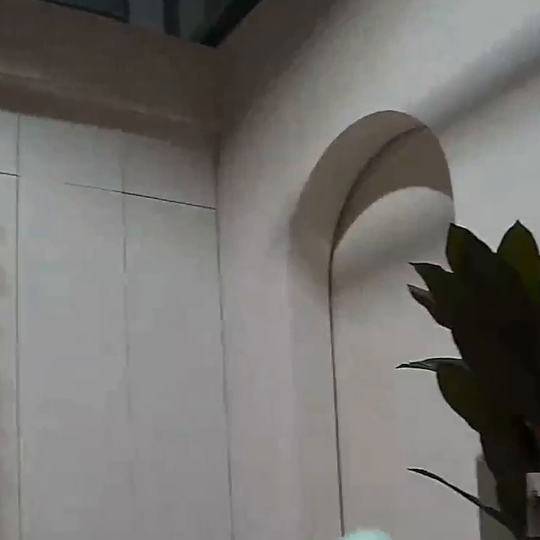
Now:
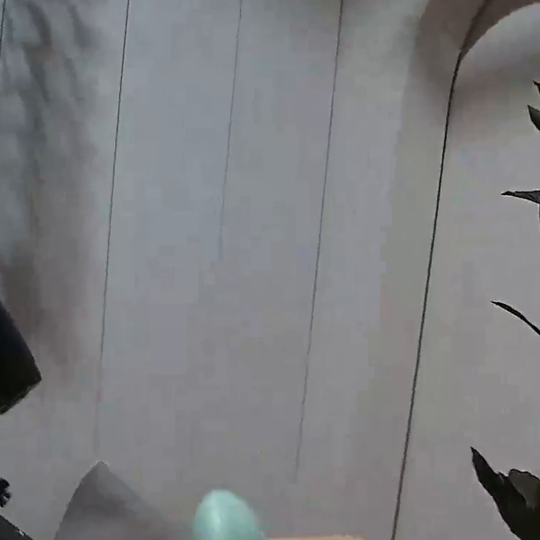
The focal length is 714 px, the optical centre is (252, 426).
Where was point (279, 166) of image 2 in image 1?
[179, 368]
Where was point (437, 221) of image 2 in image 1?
[338, 399]
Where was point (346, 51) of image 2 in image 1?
[227, 256]
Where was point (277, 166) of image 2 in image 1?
[178, 368]
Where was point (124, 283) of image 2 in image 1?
[38, 501]
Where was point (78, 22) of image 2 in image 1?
out of view
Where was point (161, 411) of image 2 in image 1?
out of view
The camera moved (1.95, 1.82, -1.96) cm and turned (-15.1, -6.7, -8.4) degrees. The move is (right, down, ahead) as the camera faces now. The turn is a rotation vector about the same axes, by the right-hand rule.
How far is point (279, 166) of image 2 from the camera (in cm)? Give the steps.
In image 1: (179, 368)
Lens distortion: small
With the camera's turn undone = (179, 368) rotated by (15.1, 6.7, 8.4) degrees = (285, 166)
Shift in x = 285 - 279 = 6 px, too small to triangulate
Estimated depth ≈ 255.0 cm
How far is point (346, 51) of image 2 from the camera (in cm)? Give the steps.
In image 1: (227, 256)
Lens distortion: too large to triangulate
Estimated depth ≈ 255.8 cm
